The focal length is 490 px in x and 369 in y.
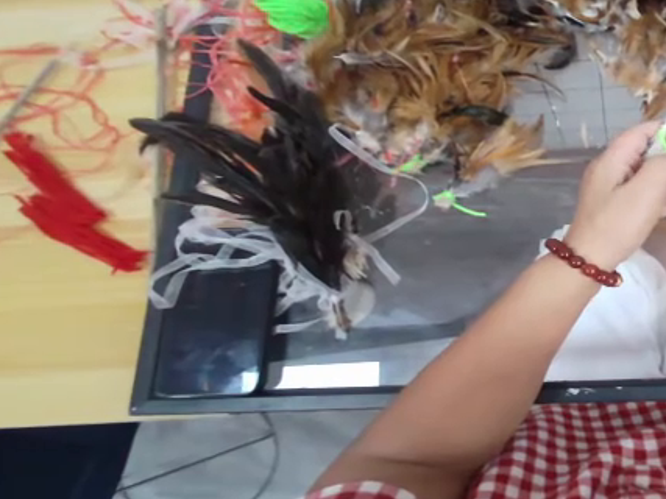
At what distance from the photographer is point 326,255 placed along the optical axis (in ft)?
1.302

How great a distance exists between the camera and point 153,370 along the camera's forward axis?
1.542 feet

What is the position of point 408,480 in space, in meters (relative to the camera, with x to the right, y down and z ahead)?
(0.039, 0.172, 0.299)

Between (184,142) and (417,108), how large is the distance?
162mm

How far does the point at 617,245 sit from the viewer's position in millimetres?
249

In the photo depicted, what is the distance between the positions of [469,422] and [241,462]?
1.300 m

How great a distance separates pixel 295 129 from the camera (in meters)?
0.417

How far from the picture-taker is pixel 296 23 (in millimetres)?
455

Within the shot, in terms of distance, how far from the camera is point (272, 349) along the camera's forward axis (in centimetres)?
44.5

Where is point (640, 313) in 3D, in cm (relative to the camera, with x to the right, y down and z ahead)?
(28.5, 9.1, 43.9)

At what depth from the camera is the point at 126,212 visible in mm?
543

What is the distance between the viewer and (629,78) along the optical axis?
33.8 centimetres

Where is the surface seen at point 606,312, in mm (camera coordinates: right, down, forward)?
(239, 84, 429)

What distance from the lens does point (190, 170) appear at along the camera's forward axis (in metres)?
0.492
